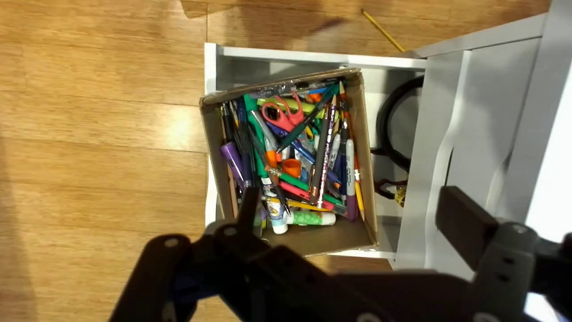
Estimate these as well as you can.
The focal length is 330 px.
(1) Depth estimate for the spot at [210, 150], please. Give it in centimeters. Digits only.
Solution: 41.8
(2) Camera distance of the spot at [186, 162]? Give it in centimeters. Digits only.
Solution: 103.3
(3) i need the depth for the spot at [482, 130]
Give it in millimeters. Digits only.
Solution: 317
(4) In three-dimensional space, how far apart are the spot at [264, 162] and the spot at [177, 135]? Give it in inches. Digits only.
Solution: 25.3
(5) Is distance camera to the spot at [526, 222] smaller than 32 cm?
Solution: Yes
